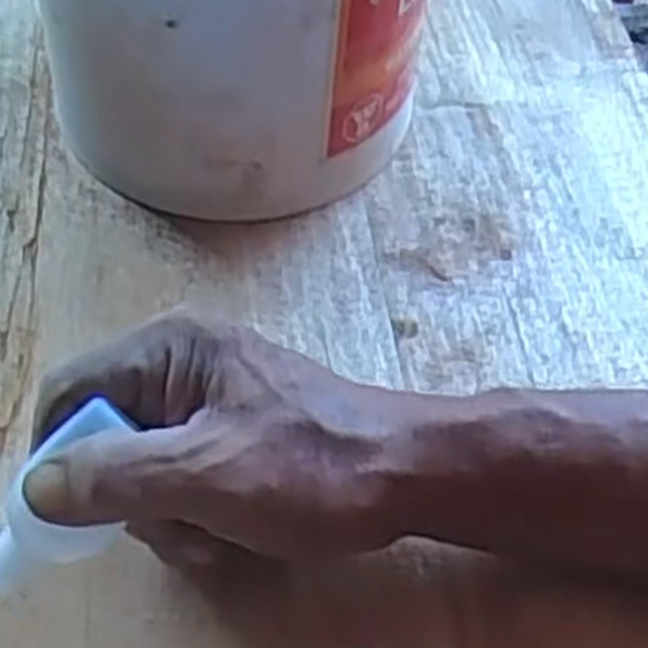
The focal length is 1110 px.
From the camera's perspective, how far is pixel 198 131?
45.0 centimetres

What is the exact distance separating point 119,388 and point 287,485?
0.07 metres

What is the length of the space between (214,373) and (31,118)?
0.771 ft

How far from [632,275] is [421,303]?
97 millimetres

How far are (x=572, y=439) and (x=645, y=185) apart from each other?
203mm

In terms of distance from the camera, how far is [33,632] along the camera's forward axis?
37.9 centimetres

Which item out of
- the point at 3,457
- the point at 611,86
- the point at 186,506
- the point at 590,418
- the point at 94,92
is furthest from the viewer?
the point at 611,86

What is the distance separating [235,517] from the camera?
1.081 feet

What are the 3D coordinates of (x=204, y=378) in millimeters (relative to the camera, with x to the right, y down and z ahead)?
(-37, 17, 347)

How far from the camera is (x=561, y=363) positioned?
457 mm

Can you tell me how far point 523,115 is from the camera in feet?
1.79

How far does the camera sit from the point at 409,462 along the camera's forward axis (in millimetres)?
349

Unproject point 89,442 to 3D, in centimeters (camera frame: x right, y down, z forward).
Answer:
(-7.0, 3.5, 33.4)

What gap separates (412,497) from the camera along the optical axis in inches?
13.91

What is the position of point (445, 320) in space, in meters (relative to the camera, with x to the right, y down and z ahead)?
(0.051, -0.002, 0.467)

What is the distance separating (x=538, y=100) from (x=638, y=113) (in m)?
0.05

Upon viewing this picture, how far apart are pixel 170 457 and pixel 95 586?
0.09 m

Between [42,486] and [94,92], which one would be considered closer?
[42,486]

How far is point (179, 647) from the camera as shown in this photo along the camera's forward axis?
381 mm

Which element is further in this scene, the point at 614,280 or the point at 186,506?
the point at 614,280

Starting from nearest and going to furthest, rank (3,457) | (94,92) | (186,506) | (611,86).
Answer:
(186,506) < (3,457) < (94,92) < (611,86)

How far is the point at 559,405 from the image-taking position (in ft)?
1.20

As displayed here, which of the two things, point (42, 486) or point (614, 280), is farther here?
point (614, 280)
